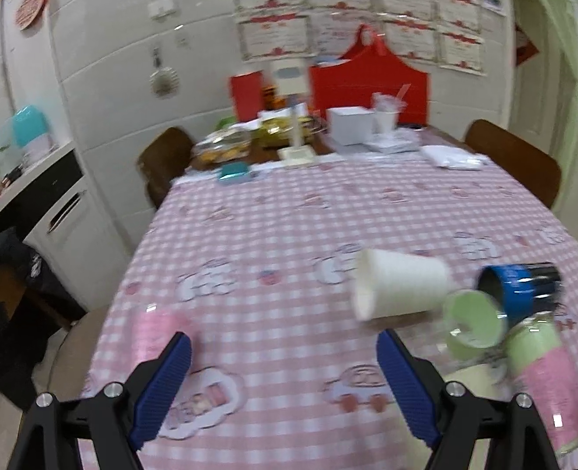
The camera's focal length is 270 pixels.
Operator: Depth to the spot at pixel 86,273, please. In cm, please. Don't use digits.
Robot: ninety-eight centimetres
Operator: How far off is the spot at pixel 96,238 from whoever took this picture, in cm? Don't use digits.
Robot: one hundred eight centimetres
Operator: How far back from the lens is the spot at pixel 168,197, in cm? Don't use digits.
Robot: fifty-two centimetres
Operator: From the camera, how far is the spot at pixel 418,112, in cm? Don't use digits.
Robot: eighty-two centimetres
Operator: Given the spot at pixel 392,189 and the spot at pixel 364,165, return the one closer to the camera.
Robot: the spot at pixel 392,189
